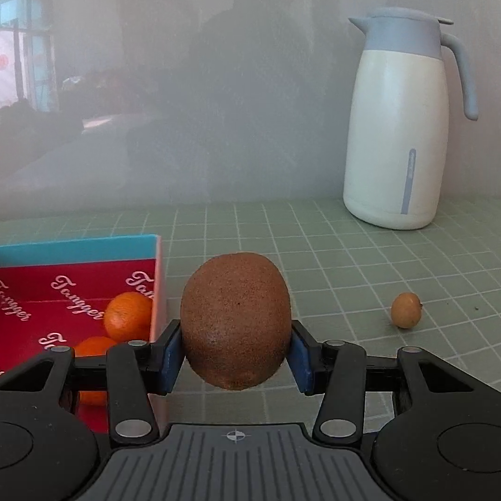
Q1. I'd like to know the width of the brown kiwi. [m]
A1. 0.040 m

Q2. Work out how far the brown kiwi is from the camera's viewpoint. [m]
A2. 0.117 m

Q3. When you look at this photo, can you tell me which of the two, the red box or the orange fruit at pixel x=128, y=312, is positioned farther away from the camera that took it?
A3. The red box

